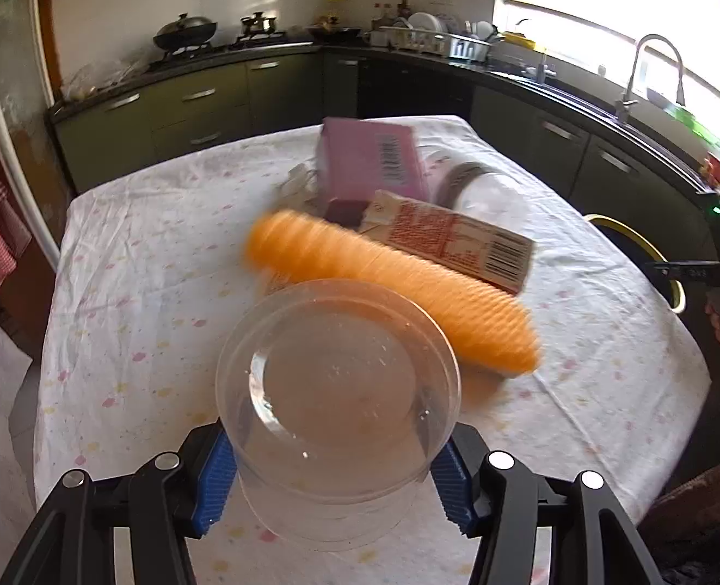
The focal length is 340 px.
(1) how far away is the spot at (x=482, y=59) from the camera in this shot
Solution: I'd estimate 1185 millimeters.
(2) please estimate depth for the spot at (x=201, y=289)
Solution: It's 231 millimeters away.
(3) camera to the spot at (x=332, y=80) distance pls
Solution: 1381 millimeters.
(4) The spot at (x=318, y=444): less than 60 millimeters from camera? (yes/no)
Solution: No
(5) Which object has the greater depth, the spot at (x=467, y=383) or the spot at (x=481, y=207)?
Solution: The spot at (x=481, y=207) is the farther one.
(6) What distance separates the spot at (x=356, y=129) from the camera?
Solution: That's 247 millimeters.
